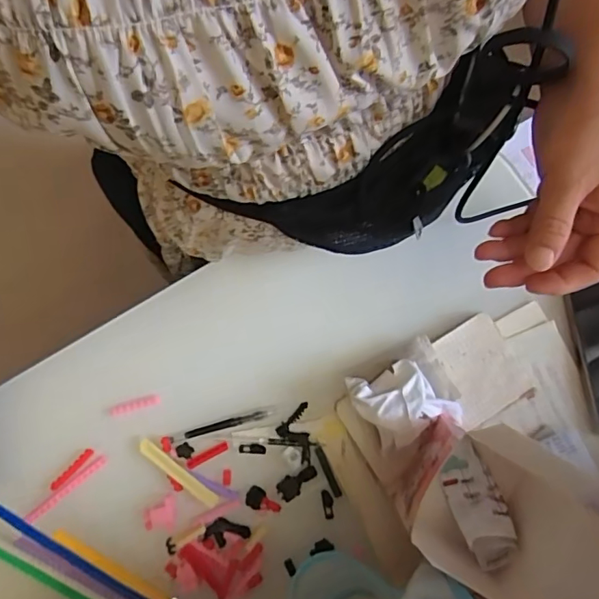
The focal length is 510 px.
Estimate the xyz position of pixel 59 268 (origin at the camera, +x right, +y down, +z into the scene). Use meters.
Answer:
(-0.316, -0.041, 0.676)

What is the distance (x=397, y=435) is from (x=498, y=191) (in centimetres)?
30.4

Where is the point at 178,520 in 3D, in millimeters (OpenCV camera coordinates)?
(-113, 206, 478)

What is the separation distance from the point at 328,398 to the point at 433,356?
109mm

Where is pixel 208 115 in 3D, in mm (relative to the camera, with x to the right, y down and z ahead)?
(-40, -81, 227)

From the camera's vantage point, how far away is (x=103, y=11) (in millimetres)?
189

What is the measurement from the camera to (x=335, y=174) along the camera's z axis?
1.148ft

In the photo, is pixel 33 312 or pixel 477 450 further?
pixel 33 312

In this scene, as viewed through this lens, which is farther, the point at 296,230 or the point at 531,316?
the point at 531,316

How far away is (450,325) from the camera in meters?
0.51

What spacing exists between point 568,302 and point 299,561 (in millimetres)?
364

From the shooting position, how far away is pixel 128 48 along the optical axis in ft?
0.65

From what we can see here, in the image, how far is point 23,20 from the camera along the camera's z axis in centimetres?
19.0

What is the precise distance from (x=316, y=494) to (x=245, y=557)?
3.39 inches

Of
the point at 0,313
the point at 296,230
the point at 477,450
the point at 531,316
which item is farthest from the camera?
the point at 0,313

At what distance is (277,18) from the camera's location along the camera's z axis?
20.8 centimetres

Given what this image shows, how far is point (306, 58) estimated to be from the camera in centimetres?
22.3

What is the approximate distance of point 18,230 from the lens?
644mm

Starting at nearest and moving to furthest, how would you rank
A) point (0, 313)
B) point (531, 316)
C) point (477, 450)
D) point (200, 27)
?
point (200, 27) < point (477, 450) < point (531, 316) < point (0, 313)

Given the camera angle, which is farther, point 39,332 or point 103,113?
point 39,332

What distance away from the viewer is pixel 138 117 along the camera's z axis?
0.22 metres

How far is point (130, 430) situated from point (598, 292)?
511 mm

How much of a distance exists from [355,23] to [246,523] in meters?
0.42
